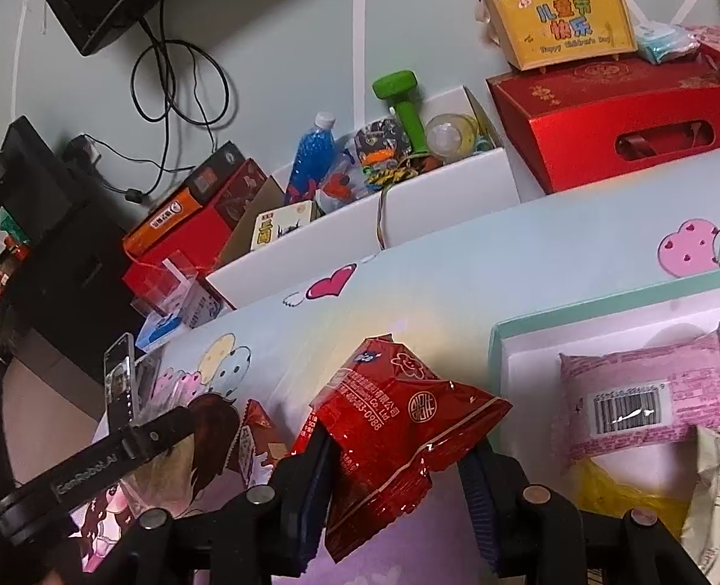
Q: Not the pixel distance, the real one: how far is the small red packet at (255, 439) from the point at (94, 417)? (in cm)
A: about 86.5 centimeters
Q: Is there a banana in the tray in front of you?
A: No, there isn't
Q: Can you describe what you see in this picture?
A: Black gripper jaws are around a shiny red packet above a cartoon-patterned table, with a green-rimmed tray of packets to the right and a white box of assorted items and red boxes along the wall behind.
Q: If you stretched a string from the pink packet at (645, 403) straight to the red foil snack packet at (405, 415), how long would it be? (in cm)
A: about 11.0 centimeters
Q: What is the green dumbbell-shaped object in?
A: The long white box
